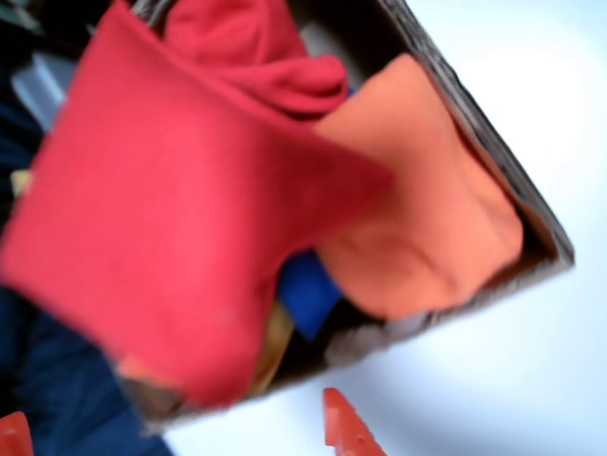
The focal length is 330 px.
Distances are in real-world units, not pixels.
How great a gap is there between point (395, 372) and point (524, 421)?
0.08m

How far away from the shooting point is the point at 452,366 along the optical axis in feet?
0.71

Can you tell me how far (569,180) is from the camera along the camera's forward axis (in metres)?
0.17

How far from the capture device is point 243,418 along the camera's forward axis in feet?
0.92

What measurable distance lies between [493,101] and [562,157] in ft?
0.15

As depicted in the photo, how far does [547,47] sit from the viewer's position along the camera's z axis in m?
0.16

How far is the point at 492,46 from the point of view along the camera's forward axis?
17.0 centimetres

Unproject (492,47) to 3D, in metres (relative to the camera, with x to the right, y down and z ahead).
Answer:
(0.099, -0.095, 0.170)

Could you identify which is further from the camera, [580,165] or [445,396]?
[445,396]

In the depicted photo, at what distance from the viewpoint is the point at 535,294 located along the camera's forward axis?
0.19 meters

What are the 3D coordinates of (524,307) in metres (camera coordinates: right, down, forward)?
(0.131, 0.044, 0.194)

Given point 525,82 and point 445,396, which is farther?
point 445,396

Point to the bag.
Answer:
(181, 218)

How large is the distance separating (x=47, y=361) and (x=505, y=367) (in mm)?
444

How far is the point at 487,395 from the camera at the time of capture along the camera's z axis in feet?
0.69

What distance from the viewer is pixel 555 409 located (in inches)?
7.92

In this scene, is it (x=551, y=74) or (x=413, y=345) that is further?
(x=413, y=345)
